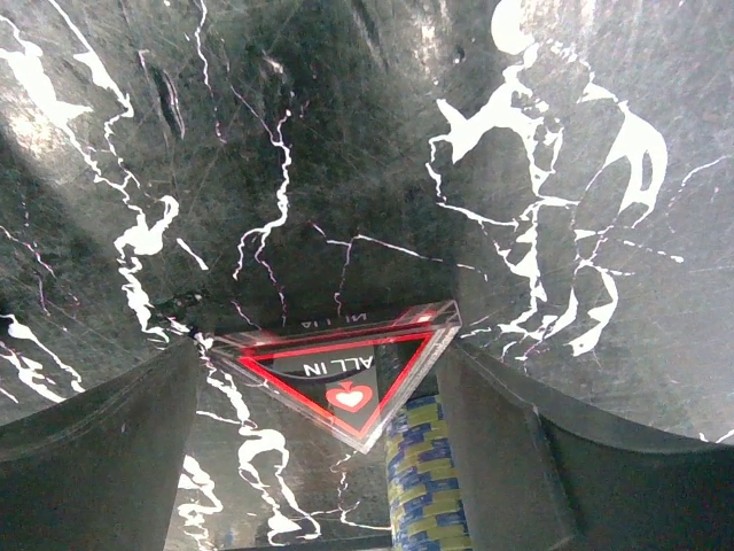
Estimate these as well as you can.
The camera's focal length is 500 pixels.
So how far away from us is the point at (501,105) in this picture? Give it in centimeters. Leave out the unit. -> 10.4
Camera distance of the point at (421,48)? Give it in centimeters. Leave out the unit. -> 9.5
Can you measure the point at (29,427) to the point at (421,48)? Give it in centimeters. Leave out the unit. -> 9.5
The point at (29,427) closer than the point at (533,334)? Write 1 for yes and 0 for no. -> 1
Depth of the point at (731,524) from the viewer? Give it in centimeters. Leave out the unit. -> 4.9
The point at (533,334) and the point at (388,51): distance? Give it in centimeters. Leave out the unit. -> 9.5
